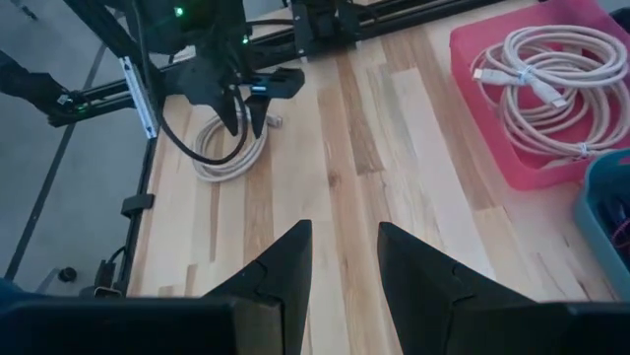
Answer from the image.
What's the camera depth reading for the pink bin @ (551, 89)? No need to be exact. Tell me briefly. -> It's roughly 36 centimeters from the lens.
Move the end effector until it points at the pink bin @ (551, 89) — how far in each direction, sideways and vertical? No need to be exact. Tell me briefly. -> The move is 26 centimeters right and 2 centimeters up.
